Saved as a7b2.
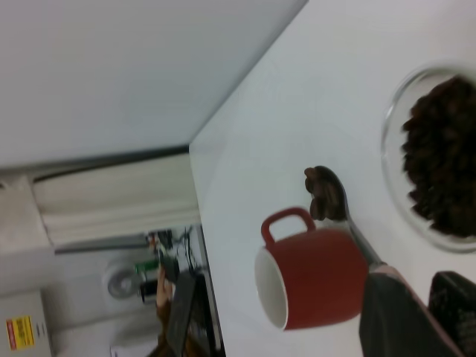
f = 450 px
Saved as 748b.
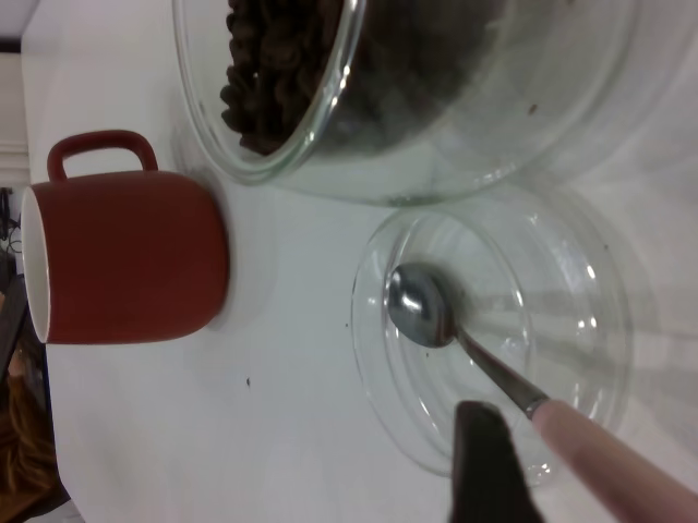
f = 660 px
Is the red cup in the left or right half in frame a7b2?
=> Right.
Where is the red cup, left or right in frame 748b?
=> Left.
